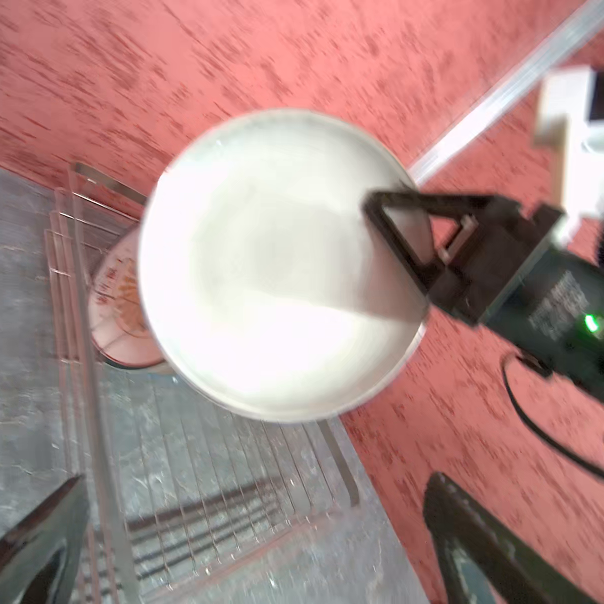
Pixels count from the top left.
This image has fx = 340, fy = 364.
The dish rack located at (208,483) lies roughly 34 cm from the fingertips.
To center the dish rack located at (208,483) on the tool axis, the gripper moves 5 cm left and 27 cm down.
